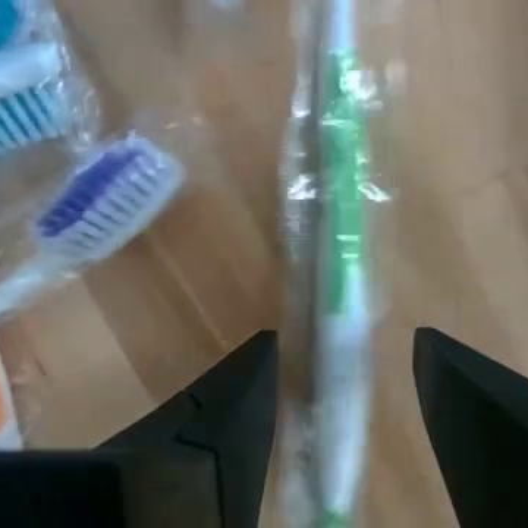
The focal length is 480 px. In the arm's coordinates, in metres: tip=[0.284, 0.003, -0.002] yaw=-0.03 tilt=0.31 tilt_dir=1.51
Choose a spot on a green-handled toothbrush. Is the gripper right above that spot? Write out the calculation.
Green-handled toothbrush: pixel (343, 339)
Spot straight below the gripper: (352, 339)
Gap right in the picture ~ -0.002 m
Gap up in the picture ~ 0.000 m
Picture right, in the arm's axes = (cos(yaw), sin(yaw)) = (cos(-0.03), sin(-0.03)) = (1.000, -0.030)
Picture up, in the arm's axes = (-sin(yaw), cos(yaw)) = (0.030, 1.000)
Move = gap right * picture right + gap up * picture up = -0.002 * (1.000, -0.030) + 0.000 * (0.030, 1.000) = (-0.002, 0.000) m
New position = tip + move = (0.284, 0.003) + (-0.002, 0.000) = (0.282, 0.003) m
Length of the move = sqrt((-0.002)**2 + 0.000**2) = 0.002 m
Lined up (within 0.02 m)? 0.002 < 0.02, so yes
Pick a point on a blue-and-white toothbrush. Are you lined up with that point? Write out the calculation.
Blue-and-white toothbrush: pixel (118, 192)
Spot straight below the gripper: (352, 339)
Gap right in the picture ~ -0.047 m
Gap up in the picture ~ 0.033 m
Picture right, in the arm's axes = (cos(yaw), sin(yaw)) = (cos(-0.03), sin(-0.03)) = (1.000, -0.030)
Picture up, in the arm's axes = (-sin(yaw), cos(yaw)) = (0.030, 1.000)
Move = gap right * picture right + gap up * picture up = -0.047 * (1.000, -0.030) + 0.033 * (0.030, 1.000) = (-0.046, 0.034) m
New position = tip + move = (0.284, 0.003) + (-0.046, 0.034) = (0.238, 0.037) m
Length of the move = sqrt((-0.046)**2 + 0.034**2) = 0.057 m
Lined up (within 0.02 m)? 0.057 >= 0.02, so no
